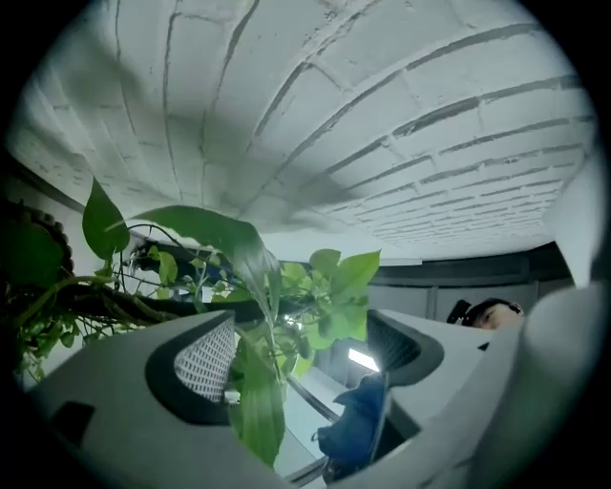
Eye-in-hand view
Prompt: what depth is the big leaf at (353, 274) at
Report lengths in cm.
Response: 42.8 cm.

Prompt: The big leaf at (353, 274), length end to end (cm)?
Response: 18.2 cm.

